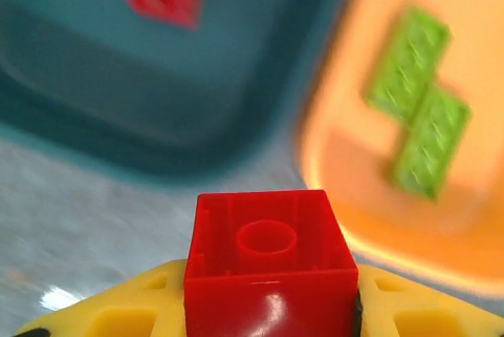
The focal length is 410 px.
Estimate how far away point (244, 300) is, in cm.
6.9
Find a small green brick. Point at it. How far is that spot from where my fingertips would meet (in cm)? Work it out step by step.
Where the fingertips would meet: at (272, 287), depth ≈ 9.4 cm
Small green brick: at (420, 39), depth ≈ 24.7 cm
Ahead = object depth - fingertip depth = 24.7 - 9.4 = 15.3 cm
Right of the fingertips ≈ 9.1 cm
Down from the fingertips ≈ -9.2 cm
Distance = sqrt(ahead^2 + right^2 + down^2) = sqrt(15.3^2 + 9.1^2 + (-9.2)^2) = 20.0 cm
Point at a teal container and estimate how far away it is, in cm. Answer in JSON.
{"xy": [52, 65], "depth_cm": 21.5}
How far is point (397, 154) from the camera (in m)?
0.26
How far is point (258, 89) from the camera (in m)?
0.23
